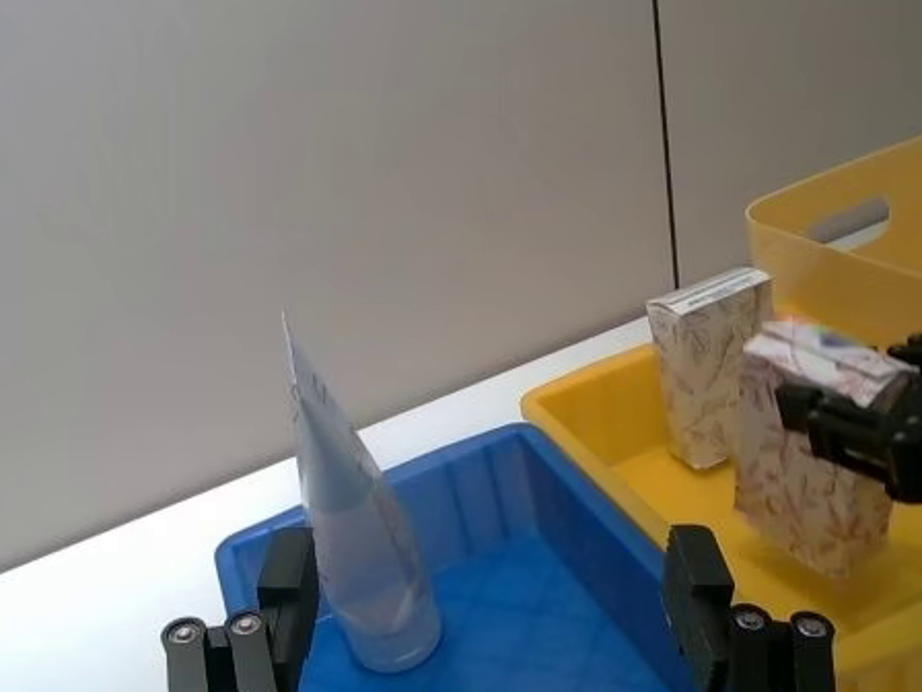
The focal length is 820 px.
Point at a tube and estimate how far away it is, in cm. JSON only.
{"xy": [357, 542], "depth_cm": 35.2}
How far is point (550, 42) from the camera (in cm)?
54.6
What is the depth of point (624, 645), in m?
0.385
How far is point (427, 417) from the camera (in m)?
0.624
